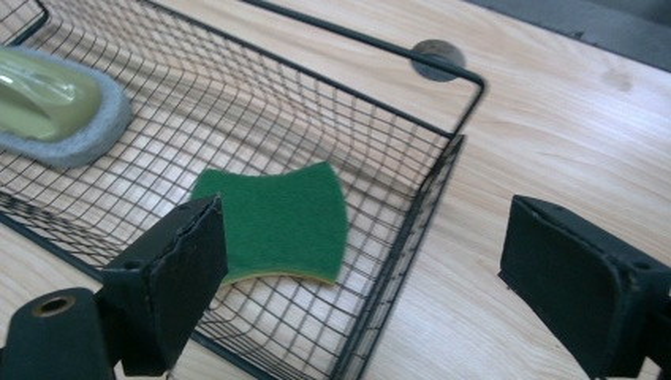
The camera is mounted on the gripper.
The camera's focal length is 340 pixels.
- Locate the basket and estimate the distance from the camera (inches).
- 443,170, 7.1 in
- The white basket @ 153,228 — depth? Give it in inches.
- I can't tell, because I don't see any white basket.
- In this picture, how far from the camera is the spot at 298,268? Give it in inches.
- 7.8 in
